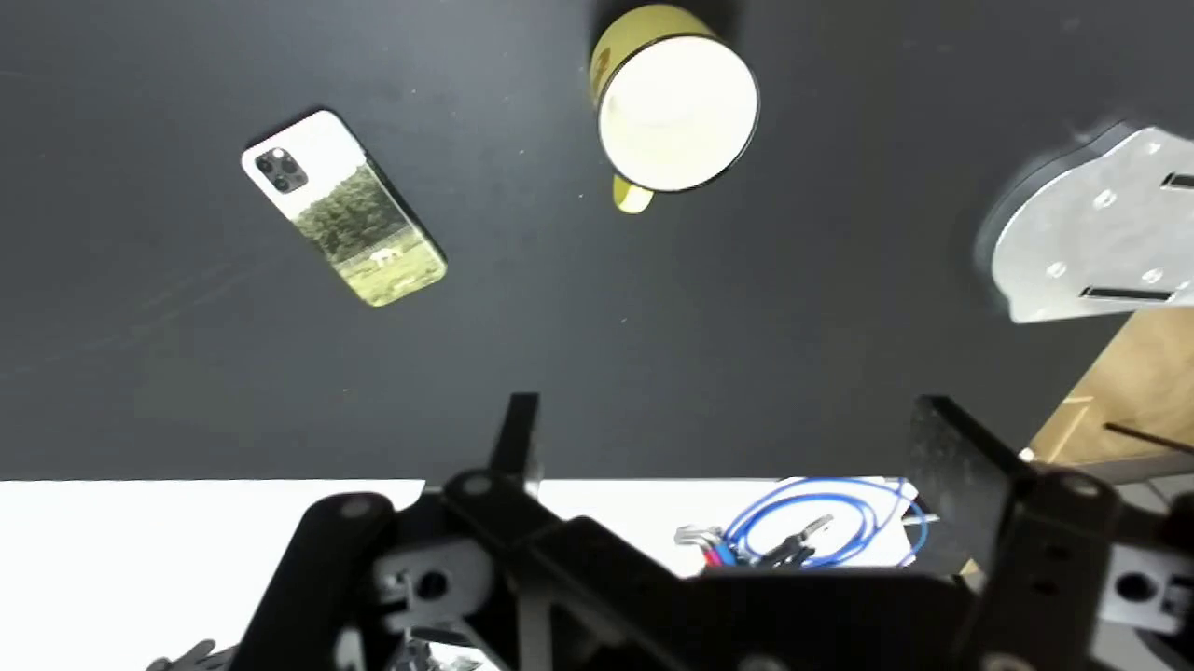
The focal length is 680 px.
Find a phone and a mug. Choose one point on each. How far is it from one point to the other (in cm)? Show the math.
Phone: pixel (312, 171), depth ≈ 47.3 cm
Mug: pixel (673, 87), depth ≈ 38.3 cm
Offset in the image plane ≈ 24.1 cm
Depth offset = 47.3 − 38.3 = 9.0 cm
Straight-line distance = √(offset in the image plane² + depth offset²) = √(24.1² + 9.0²) = 25.7 cm
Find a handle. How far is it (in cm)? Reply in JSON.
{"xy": [631, 197], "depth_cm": 44.4}
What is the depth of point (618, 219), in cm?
53.5
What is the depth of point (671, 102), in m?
0.388
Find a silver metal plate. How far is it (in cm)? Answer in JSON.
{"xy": [1088, 226], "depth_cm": 56.6}
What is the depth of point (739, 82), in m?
0.385
